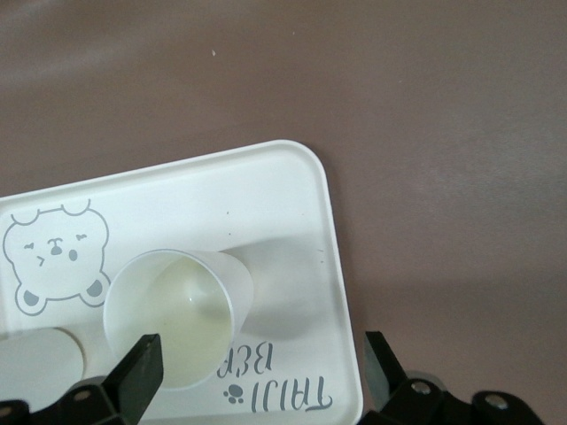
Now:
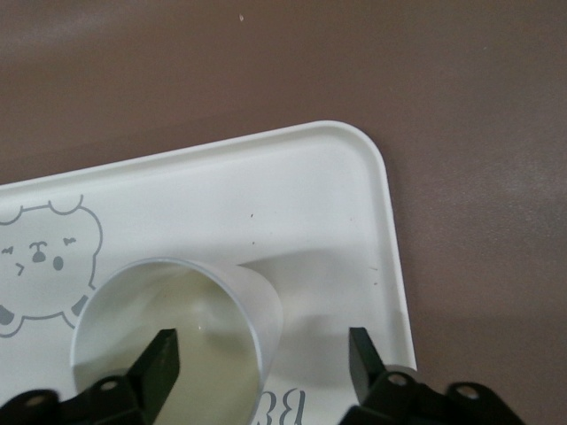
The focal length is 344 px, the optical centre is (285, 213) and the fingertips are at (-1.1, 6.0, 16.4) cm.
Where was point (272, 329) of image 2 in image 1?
[245, 300]
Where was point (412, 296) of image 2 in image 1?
[348, 269]
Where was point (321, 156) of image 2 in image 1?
[278, 166]
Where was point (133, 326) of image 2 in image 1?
[142, 302]
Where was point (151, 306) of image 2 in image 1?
[153, 286]
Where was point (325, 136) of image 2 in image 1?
[281, 151]
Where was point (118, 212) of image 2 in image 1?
[120, 212]
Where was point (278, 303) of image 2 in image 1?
[250, 279]
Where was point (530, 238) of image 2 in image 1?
[432, 224]
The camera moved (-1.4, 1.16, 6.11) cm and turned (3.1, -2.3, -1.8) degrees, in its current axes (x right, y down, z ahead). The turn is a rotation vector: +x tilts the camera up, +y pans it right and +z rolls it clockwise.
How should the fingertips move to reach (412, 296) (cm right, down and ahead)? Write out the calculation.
Same point in image 1: (348, 269)
Lens distortion: small
With the camera's turn undone = (348, 269) rotated by (-3.1, 2.3, 1.8) degrees = (361, 291)
Disparity in x = 361 - 412 = -51 px
Pixels from centre = 361 - 285 = 76 px
Depth = (focal length * move right - pixels from centre * move ahead) / disparity = (344 * (-1.4) - 76 * 6.11) / (-51) = (-481.6 - 464.36) / (-51) = -945.96 / (-51) = 18.5 cm
Right of the camera = (x - centre x) * depth / focal length = (412 - 285) * 18.5 / 344 = 6.8 cm
Down from the camera = (y - centre y) * depth / focal length = (296 - 213) * 18.5 / 344 = 4.5 cm
From the fingertips = (right, down, depth) - fingertips = (6.8, 4.5, 18.5) - (-1.1, 6.0, 16.4) = (7.9, -1.5, 2.1) cm
Is that point where the fingertips would close? no
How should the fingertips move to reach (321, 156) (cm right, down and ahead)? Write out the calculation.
Same point in image 1: (278, 166)
Lens distortion: small
With the camera's turn undone = (278, 166) rotated by (-3.1, 2.3, 1.8) degrees = (293, 185)
Disparity in y = 185 - 156 = 29 px
Pixels from centre = 185 - 213 = -28 px
Depth = (focal length * move down - pixels from centre * move ahead) / disparity = (344 * 1.16 - (-28) * 6.11) / 29 = (399.04 - (-171.08)) / 29 = 570.12 / 29 = 19.7 cm
Right of the camera = (x - centre x) * depth / focal length = (321 - 285) * 19.7 / 344 = 2.1 cm
Down from the camera = (y - centre y) * depth / focal length = (156 - 213) * 19.7 / 344 = -3.3 cm
From the fingertips = (right, down, depth) - fingertips = (2.1, -3.3, 19.7) - (-1.1, 6.0, 16.4) = (3.2, -9.3, 3.3) cm
Is that point where the fingertips would close? no
